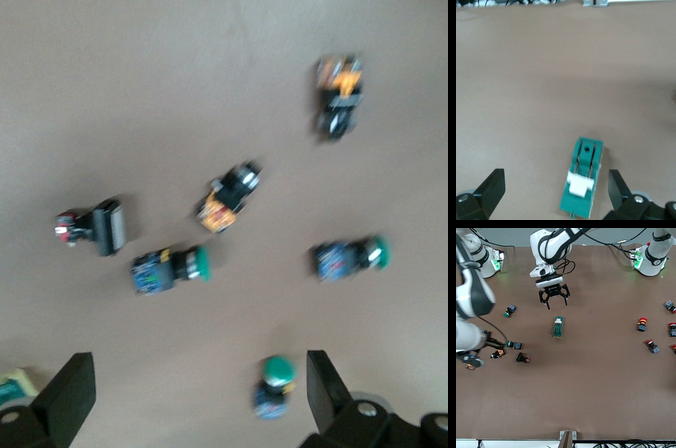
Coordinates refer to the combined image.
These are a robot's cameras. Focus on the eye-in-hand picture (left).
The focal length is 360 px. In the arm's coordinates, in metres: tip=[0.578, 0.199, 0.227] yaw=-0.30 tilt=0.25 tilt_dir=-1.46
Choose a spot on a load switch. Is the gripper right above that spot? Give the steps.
Load switch: pixel (3, 391)
Going straight down, the gripper lands at: (190, 208)
Offset right in the picture ~ -0.215 m
Offset up in the picture ~ -0.193 m
Picture right, in the arm's axes = (cos(yaw), sin(yaw)) = (cos(-0.30), sin(-0.30)) = (0.955, -0.296)
Picture up, in the arm's axes = (-sin(yaw), cos(yaw)) = (0.296, 0.955)
Move = offset right * picture right + offset up * picture up = -0.215 * (0.955, -0.296) + (-0.193) * (0.296, 0.955) = (-0.262, -0.121) m
New position = tip + move = (0.578, 0.199) + (-0.262, -0.121) = (0.316, 0.078) m
Length of the move = sqrt((-0.262)**2 + (-0.121)**2) = 0.289 m
Lined up (within 0.02 m)? 0.289 >= 0.02, so no
